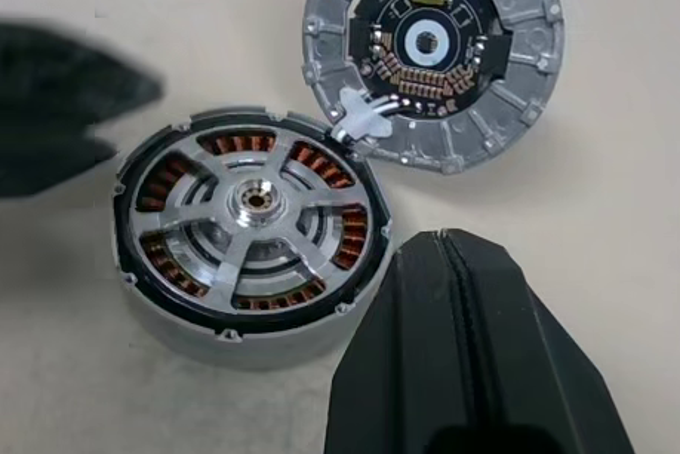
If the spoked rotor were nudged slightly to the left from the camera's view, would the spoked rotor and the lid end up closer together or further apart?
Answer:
Further apart
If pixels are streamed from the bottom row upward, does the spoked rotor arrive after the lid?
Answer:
No
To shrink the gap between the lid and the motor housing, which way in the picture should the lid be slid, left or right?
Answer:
Left
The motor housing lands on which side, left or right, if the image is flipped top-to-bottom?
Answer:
Left
